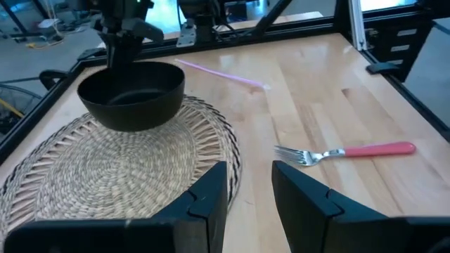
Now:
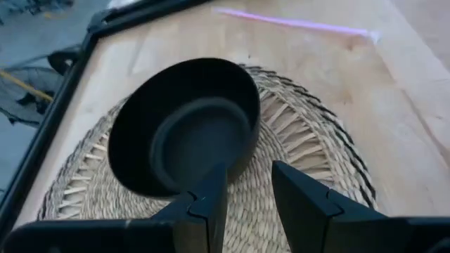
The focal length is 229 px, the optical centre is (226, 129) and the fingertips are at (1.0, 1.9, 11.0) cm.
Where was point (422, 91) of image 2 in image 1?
[281, 119]
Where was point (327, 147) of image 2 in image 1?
[221, 143]
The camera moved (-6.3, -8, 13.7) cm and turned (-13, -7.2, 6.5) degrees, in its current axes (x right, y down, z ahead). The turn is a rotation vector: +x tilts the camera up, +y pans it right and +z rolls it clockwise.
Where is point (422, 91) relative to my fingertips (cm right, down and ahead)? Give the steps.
Same point in image 1: (281, 119)
Lens distortion: small
Corrected for the turn = (281, 119) rotated by (13, 7.2, -6.5) degrees = (311, 55)
Shift in x = 311 − 422 = -111 px
Pixels from centre = 311 − 226 = 85 px
Depth = (focal length × move right − pixels from centre × move ahead) ÷ shift = (229 × (-6.3) − 85 × 13.7) ÷ (-111) = (-1442.7 − 1164.5) ÷ (-111) = -2607.2 ÷ (-111) = 23.5 cm
Right of the camera ≈ 20.4 cm
Down from the camera ≈ -3.9 cm
From the fingertips = (right, down, depth) − fingertips = (20.4, -3.9, 23.5) − (1.0, 1.9, 11.0) = (19.4, -5.8, 12.5) cm
Between the fingers? no
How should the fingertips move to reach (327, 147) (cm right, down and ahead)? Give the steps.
Same point in image 1: (221, 143)
Lens distortion: small
Corrected for the turn = (221, 143) rotated by (13, 7.2, -6.5) degrees = (249, 89)
Shift in x = 249 − 327 = -78 px
Pixels from centre = 249 − 226 = 23 px
Depth = (focal length × move right − pixels from centre × move ahead) ÷ shift = (229 × (-6.3) − 23 × 13.7) ÷ (-78) = (-1442.7 − 315.1) ÷ (-78) = -1757.8 ÷ (-78) = 22.5 cm
Right of the camera = (x − centre x) × depth ÷ focal length = (327 − 226) × 22.5 ÷ 229 = 9.9 cm
Down from the camera = (y − centre y) × depth ÷ focal length = (147 − 129) × 22.5 ÷ 229 = 1.8 cm
From the fingertips = (right, down, depth) − fingertips = (9.9, 1.8, 22.5) − (1.0, 1.9, 11.0) = (8.9, -0.1, 11.5) cm
Between the fingers? no
